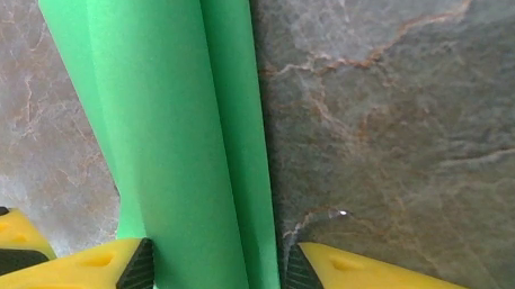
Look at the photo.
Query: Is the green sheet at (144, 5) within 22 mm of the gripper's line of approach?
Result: no
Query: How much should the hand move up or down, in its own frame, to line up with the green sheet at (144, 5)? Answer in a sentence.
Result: Shift 53 mm up.
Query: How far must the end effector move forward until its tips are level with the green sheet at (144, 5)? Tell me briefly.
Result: 7 mm or so.
